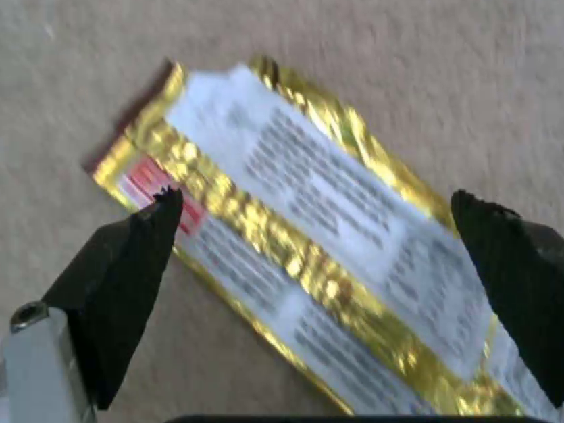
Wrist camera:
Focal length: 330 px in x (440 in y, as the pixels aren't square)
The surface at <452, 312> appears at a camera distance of 119 millimeters.
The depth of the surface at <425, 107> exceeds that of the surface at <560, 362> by 68 millimeters.
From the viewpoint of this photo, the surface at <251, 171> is 134 millimeters away.
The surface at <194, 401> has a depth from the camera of 118 millimeters.
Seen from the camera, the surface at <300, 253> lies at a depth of 125 millimeters.
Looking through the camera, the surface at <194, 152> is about 136 millimeters away.
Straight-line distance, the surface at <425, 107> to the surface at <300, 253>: 78 millimeters.
